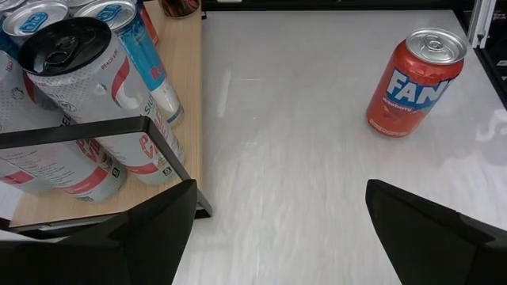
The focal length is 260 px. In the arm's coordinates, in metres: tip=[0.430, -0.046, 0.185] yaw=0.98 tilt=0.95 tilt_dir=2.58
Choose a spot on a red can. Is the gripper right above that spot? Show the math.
Red can: pixel (425, 64)
Where the gripper would land: (274, 266)
Offset right in the image: about 0.148 m
Offset up in the image: about 0.155 m
Image right, in the arm's axes = (cos(yaw), sin(yaw)) = (cos(0.98), sin(0.98)) = (0.557, 0.830)
Image up, in the arm's axes = (-sin(yaw), cos(yaw)) = (-0.830, 0.557)
Move = offset right * image right + offset up * image up = 0.148 * (0.557, 0.830) + 0.155 * (-0.830, 0.557) = (-0.046, 0.209) m
Target = tip + move = (0.430, -0.046) + (-0.046, 0.209) = (0.384, 0.163) m
Distance to move = sqrt((-0.046)^2 + 0.209^2) = 0.214 m
Lined up (within 0.02 m)? 0.214 >= 0.02, so no
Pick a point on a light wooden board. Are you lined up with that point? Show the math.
Light wooden board: pixel (53, 207)
Where the gripper would land: (274, 266)
Offset right in the image: about -0.227 m
Offset up in the image: about 0.049 m
Image right, in the arm's axes = (cos(yaw), sin(yaw)) = (cos(0.98), sin(0.98)) = (0.557, 0.830)
Image up, in the arm's axes = (-sin(yaw), cos(yaw)) = (-0.830, 0.557)
Move = offset right * image right + offset up * image up = -0.227 * (0.557, 0.830) + 0.049 * (-0.830, 0.557) = (-0.167, -0.161) m
Target = tip + move = (0.430, -0.046) + (-0.167, -0.161) = (0.263, -0.207) m
Distance to move = sqrt((-0.167)^2 + (-0.161)^2) = 0.232 m
Lined up (within 0.02 m)? 0.232 >= 0.02, so no
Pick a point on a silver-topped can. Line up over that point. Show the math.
Silver-topped can: pixel (43, 12)
Where the gripper would land: (274, 266)
Offset right in the image: about -0.190 m
Offset up in the image: about 0.166 m
Image right, in the arm's axes = (cos(yaw), sin(yaw)) = (cos(0.98), sin(0.98)) = (0.557, 0.830)
Image up, in the arm's axes = (-sin(yaw), cos(yaw)) = (-0.830, 0.557)
Move = offset right * image right + offset up * image up = -0.190 * (0.557, 0.830) + 0.166 * (-0.830, 0.557) = (-0.244, -0.065) m
Target = tip + move = (0.430, -0.046) + (-0.244, -0.065) = (0.186, -0.111) m
Distance to move = sqrt((-0.244)^2 + (-0.065)^2) = 0.253 m
Lined up before moving (within 0.02 m)? 0.253 >= 0.02, so no
